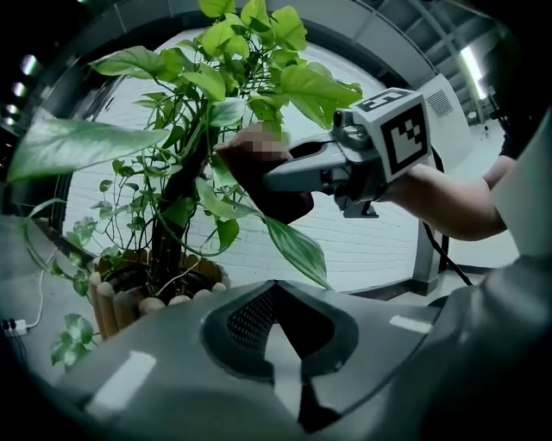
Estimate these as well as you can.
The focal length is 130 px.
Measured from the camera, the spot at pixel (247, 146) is 4.4 inches away.
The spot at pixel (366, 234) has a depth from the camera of 33.7 inches.
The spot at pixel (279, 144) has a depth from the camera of 5.4 inches.
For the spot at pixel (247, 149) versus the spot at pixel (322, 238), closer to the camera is the spot at pixel (247, 149).
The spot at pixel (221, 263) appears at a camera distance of 24.4 inches.
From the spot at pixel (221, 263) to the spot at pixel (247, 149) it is 25.2 inches.
